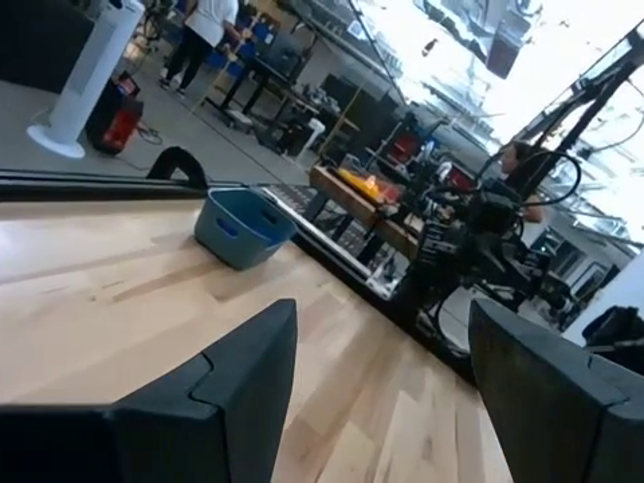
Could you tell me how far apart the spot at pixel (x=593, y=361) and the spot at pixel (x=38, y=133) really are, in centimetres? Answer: Around 292.6 cm.
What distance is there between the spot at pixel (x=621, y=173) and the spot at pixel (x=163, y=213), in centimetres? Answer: Around 509.7 cm.
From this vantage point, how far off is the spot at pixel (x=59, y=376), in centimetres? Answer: Around 28.4 cm.
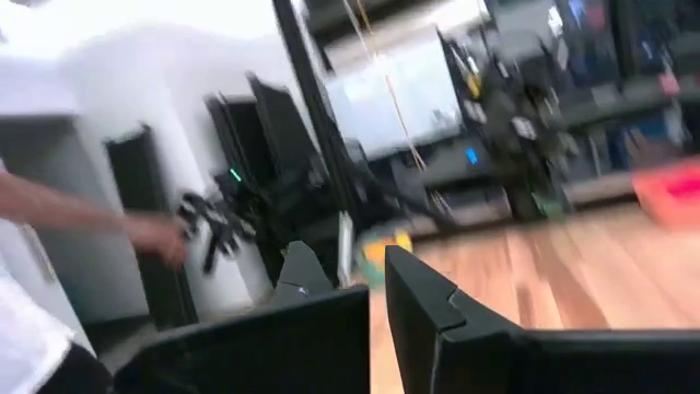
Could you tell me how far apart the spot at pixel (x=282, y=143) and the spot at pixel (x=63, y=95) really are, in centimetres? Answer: Around 204.7 cm.
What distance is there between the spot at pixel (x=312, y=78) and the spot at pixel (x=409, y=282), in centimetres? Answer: Around 71.6 cm.
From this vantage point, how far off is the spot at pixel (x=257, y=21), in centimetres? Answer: Around 338.4 cm.
